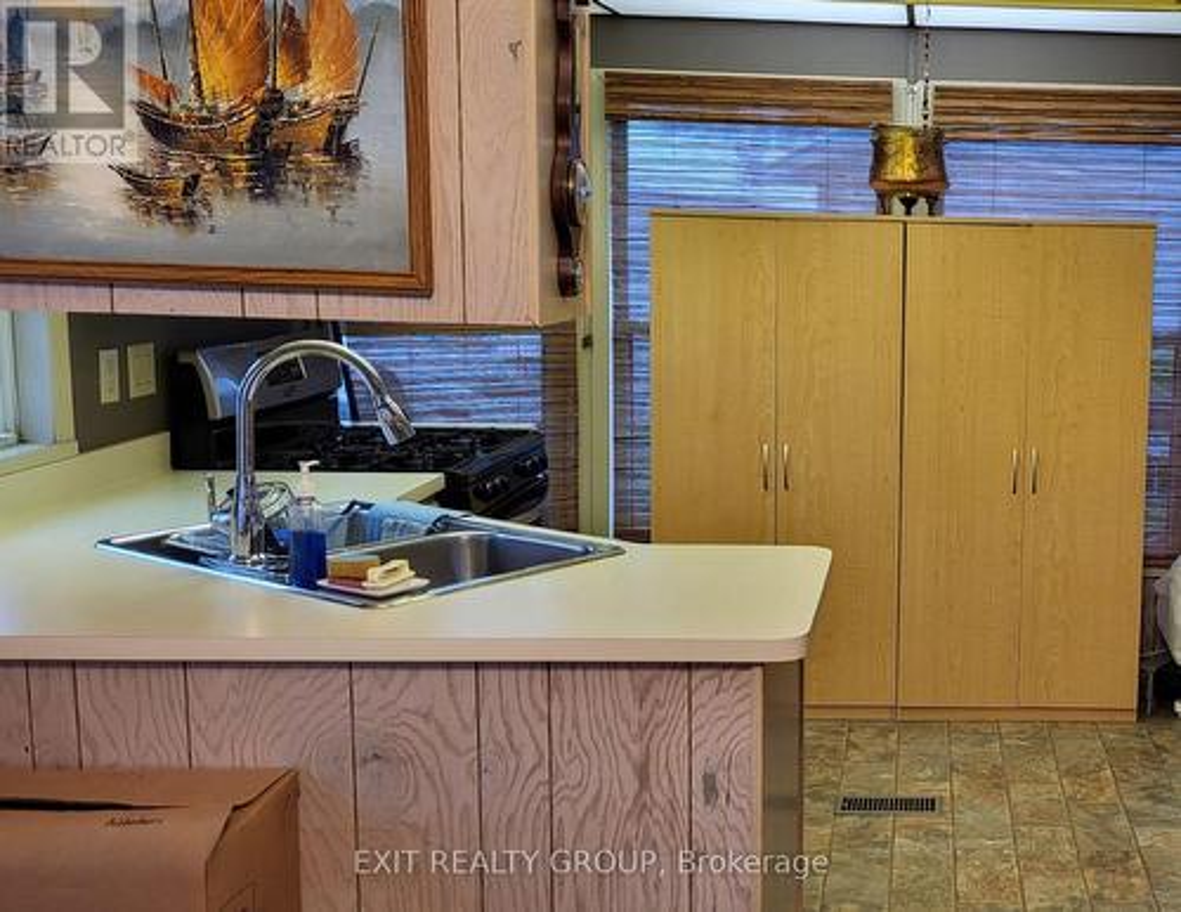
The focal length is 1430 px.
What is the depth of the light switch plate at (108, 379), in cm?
340.4
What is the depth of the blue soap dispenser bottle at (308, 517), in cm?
234.2
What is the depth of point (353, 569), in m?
2.326
